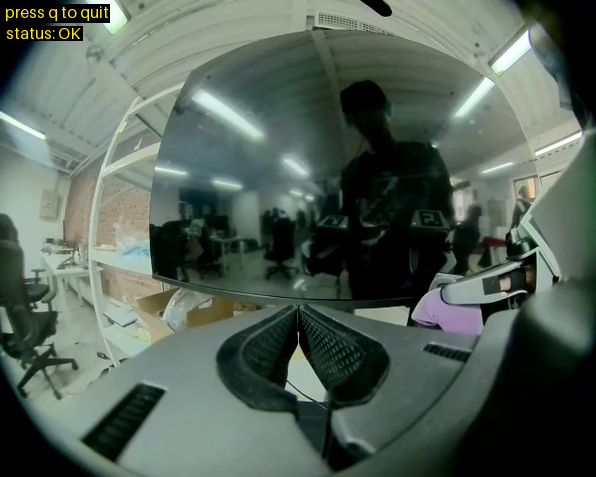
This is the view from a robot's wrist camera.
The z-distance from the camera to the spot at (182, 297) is 15.1 inches.
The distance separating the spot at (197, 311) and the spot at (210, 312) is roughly 3.3 inches.
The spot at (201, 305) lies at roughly 17.2 inches from the camera.
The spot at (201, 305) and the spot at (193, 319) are 2.9 inches apart.
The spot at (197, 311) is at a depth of 15.9 inches.
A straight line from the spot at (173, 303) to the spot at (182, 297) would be 1.6 inches long.
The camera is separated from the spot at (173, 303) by 13.5 inches.
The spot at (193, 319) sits 14.4 inches from the camera.
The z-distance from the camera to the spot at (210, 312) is 18.8 inches.
